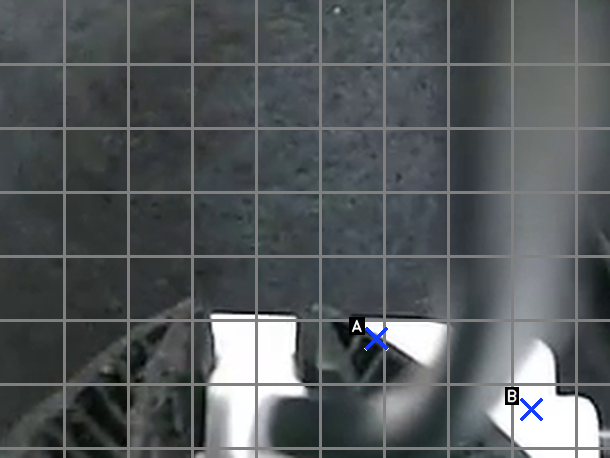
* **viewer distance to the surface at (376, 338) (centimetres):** 12.4
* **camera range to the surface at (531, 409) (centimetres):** 13.3
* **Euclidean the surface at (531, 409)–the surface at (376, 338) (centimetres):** 2.5
